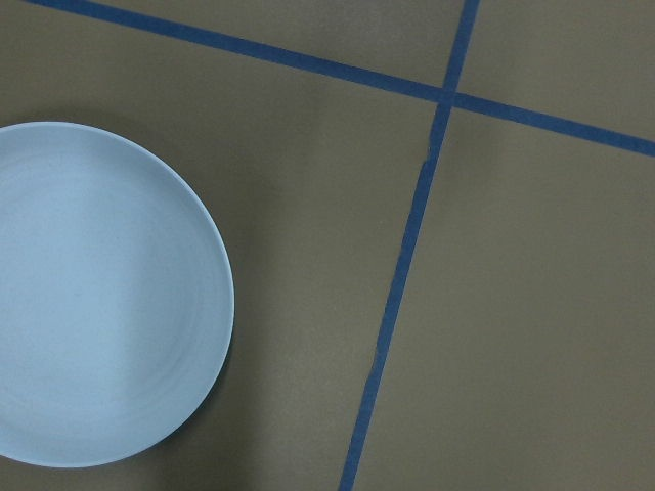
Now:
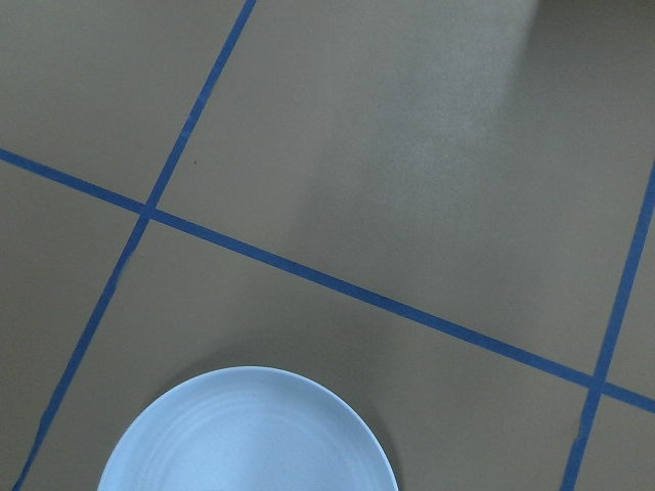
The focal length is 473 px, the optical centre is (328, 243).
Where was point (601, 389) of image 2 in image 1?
[451, 101]
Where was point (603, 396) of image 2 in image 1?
[453, 109]
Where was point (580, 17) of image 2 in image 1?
out of view
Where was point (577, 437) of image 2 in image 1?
[426, 158]
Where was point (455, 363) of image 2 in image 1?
[286, 95]
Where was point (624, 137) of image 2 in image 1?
out of view
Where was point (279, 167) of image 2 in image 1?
out of view
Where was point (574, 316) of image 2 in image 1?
[419, 20]
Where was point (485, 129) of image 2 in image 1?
out of view
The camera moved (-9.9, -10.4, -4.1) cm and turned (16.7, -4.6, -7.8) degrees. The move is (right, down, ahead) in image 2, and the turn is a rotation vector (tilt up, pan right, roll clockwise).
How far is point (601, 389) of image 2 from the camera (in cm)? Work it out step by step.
Same point in image 1: (451, 101)
Lens distortion: small
Without the rotation = (451, 101) rotated by (-16.7, 4.6, 7.8) degrees = (496, 261)
Shift in y = 261 - 389 = -128 px
Pixels from centre = 261 - 243 = 18 px
Depth = (focal length · move down - pixels from centre · move ahead) / shift = (473 · (-10.4) - 18 · (-4.1)) / (-128) = (-4919.2 - (-73.8)) / (-128) = -4845.4 / (-128) = 37.9 cm
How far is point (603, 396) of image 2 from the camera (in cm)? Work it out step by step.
Same point in image 1: (453, 109)
Lens distortion: small
Without the rotation = (453, 109) rotated by (-16.7, 4.6, 7.8) degrees = (498, 269)
Shift in y = 269 - 396 = -127 px
Pixels from centre = 269 - 243 = 26 px
Depth = (focal length · move down - pixels from centre · move ahead) / shift = (473 · (-10.4) - 26 · (-4.1)) / (-127) = (-4919.2 - (-106.6)) / (-127) = -4812.6 / (-127) = 37.9 cm
